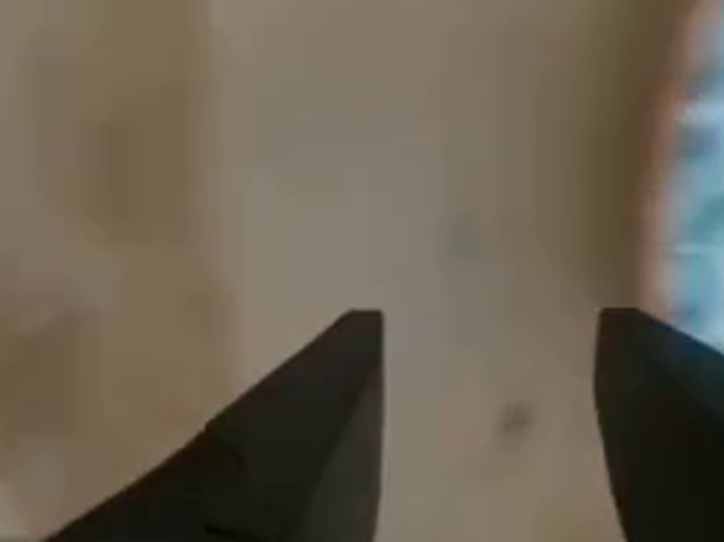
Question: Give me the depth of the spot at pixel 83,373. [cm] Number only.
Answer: 14.8

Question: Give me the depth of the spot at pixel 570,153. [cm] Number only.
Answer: 15.0

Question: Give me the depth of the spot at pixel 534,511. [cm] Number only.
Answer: 18.3

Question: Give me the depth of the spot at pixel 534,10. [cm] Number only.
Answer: 13.8

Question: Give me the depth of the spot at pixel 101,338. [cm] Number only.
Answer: 14.6

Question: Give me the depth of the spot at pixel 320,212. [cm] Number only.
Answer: 14.5

